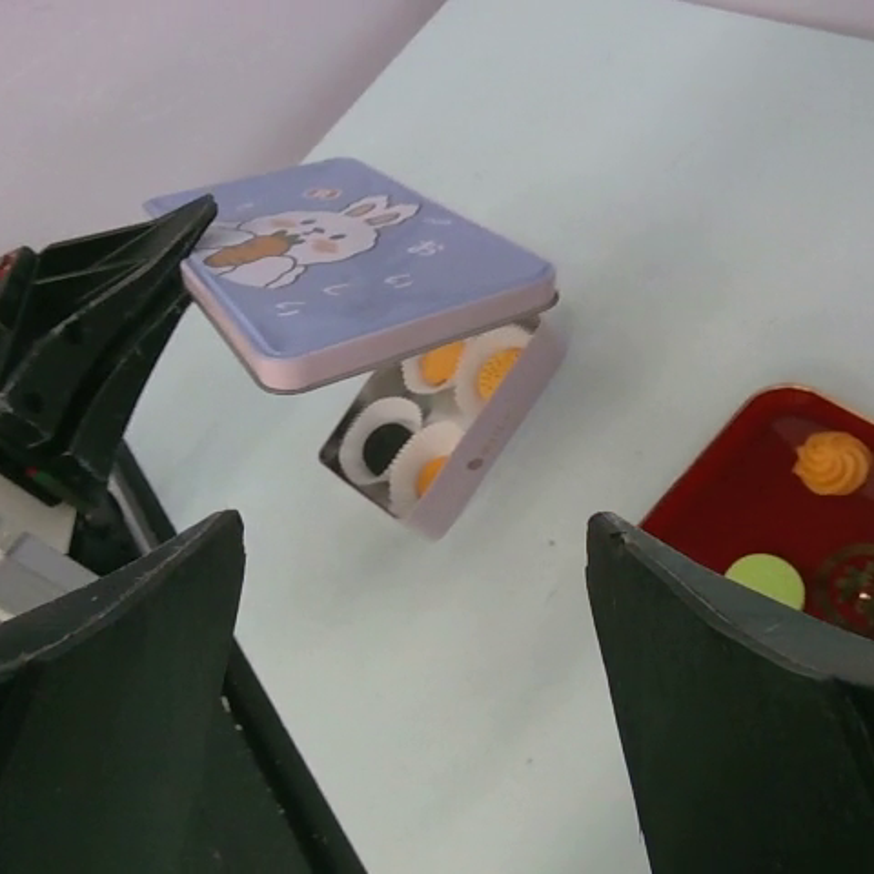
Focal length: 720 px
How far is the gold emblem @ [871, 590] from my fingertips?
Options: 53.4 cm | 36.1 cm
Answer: 36.1 cm
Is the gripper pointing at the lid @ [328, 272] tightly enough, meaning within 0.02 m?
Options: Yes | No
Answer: No
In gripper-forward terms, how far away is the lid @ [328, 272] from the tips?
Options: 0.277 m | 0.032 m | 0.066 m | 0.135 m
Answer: 0.135 m
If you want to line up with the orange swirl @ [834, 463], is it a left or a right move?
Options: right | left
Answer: right
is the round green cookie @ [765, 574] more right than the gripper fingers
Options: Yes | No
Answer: Yes
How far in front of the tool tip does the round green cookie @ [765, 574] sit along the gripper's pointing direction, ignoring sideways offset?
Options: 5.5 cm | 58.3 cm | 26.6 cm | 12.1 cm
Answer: 12.1 cm
